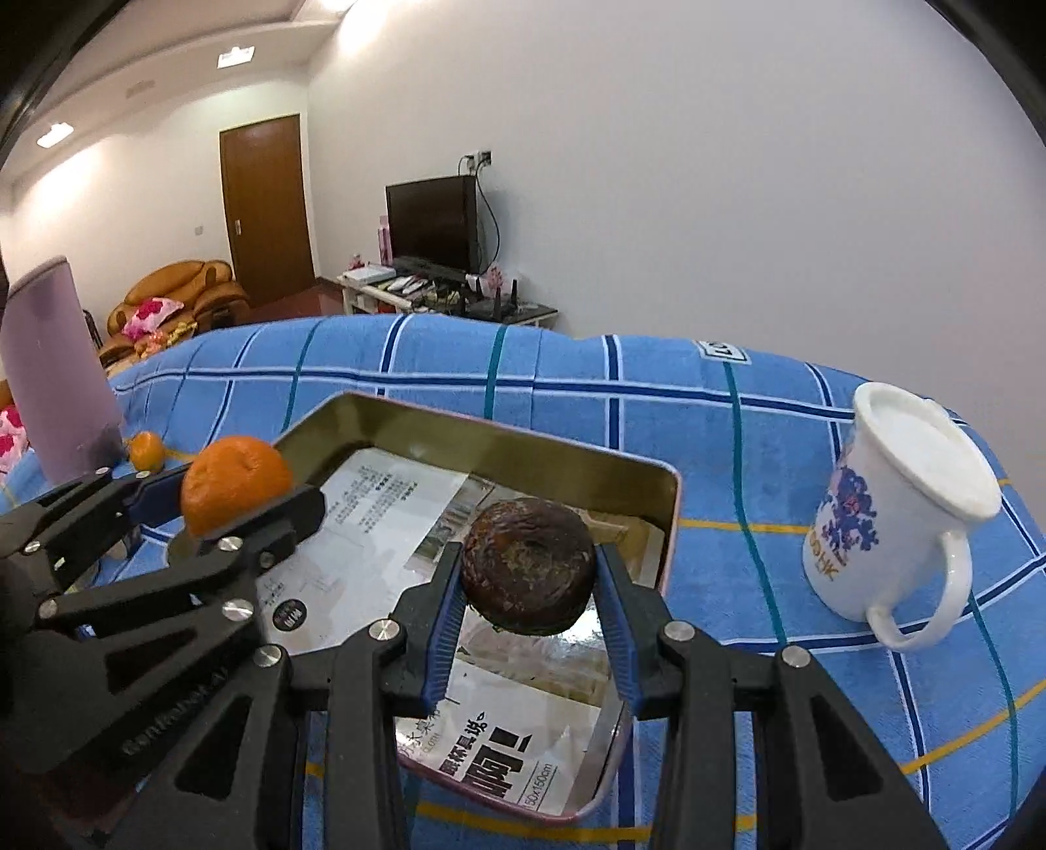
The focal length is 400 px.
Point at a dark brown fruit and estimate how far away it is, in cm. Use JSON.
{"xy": [528, 559], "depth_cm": 10.1}
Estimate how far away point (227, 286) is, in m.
2.492
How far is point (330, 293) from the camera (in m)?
3.414
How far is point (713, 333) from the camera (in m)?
1.088
